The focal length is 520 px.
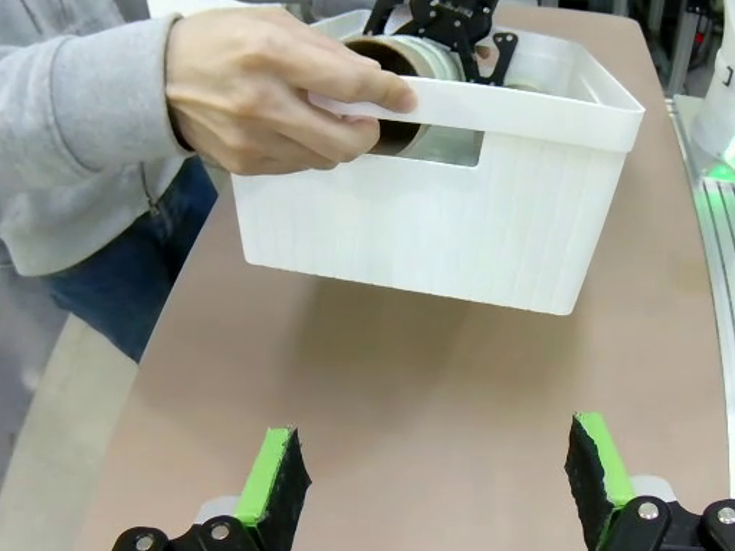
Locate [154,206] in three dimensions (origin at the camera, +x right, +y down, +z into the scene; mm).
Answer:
(-294, -96, 675)

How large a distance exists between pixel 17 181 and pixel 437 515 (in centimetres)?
41.4

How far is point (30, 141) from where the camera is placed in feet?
0.887

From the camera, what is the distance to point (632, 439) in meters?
0.409

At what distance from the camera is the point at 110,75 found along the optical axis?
0.254 meters

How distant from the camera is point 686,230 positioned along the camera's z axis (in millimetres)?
531

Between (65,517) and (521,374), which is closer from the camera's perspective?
(521,374)

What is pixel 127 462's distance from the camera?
46.5cm

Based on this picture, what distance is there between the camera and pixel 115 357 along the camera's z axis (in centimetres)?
168.1

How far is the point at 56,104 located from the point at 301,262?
20.7 cm

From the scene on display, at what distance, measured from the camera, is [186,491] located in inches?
17.40

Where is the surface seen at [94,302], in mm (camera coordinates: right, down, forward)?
(-396, 39, 683)

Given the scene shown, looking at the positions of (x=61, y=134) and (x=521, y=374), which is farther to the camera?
(x=521, y=374)

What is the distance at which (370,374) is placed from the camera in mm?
490

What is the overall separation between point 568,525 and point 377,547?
0.161m

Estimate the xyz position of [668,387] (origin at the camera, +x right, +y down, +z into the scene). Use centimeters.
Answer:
(28.6, 10.7, 43.0)

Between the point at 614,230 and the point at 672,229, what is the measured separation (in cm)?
7.6

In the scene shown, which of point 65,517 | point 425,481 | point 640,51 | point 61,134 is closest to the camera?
point 61,134

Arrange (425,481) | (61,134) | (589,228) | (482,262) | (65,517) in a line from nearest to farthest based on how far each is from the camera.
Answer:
(61,134), (589,228), (482,262), (425,481), (65,517)

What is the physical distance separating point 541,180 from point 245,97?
0.176m

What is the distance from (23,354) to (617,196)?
2096 millimetres

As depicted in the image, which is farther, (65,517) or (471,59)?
(65,517)

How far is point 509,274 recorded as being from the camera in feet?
1.135
